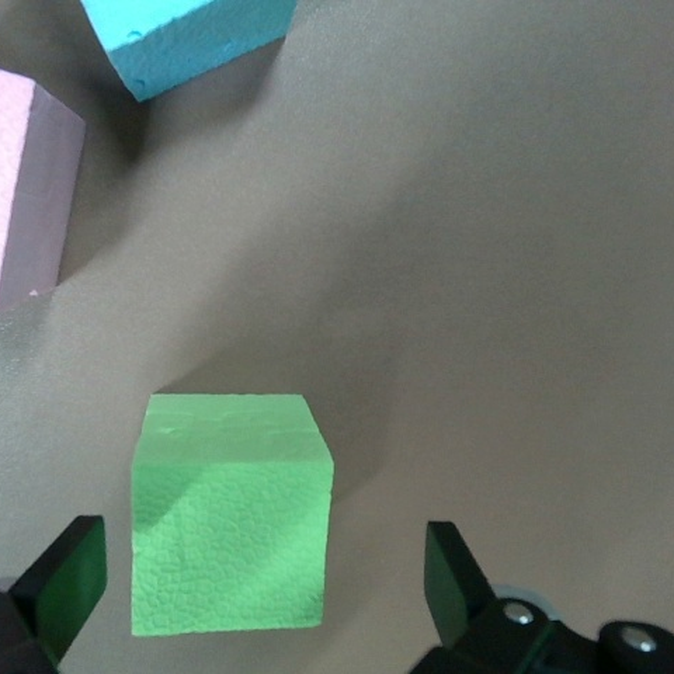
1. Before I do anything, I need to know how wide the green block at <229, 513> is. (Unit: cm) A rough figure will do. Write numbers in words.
six centimetres
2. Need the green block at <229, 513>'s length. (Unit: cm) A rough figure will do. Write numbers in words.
eight centimetres
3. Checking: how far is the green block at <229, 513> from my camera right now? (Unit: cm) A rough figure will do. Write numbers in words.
sixteen centimetres
